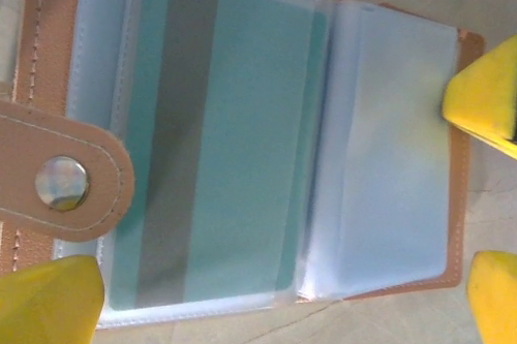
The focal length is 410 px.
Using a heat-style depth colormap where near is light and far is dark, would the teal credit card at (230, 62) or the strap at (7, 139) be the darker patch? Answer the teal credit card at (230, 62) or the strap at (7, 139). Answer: The teal credit card.
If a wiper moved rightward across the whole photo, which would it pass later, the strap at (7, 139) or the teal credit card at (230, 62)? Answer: The teal credit card.
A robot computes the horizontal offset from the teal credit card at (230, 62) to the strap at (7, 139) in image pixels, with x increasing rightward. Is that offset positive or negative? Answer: Negative.
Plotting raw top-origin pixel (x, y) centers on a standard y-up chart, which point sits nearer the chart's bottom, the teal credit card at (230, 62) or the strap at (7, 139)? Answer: The teal credit card.
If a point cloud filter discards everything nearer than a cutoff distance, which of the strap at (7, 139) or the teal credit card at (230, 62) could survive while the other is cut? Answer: The teal credit card.
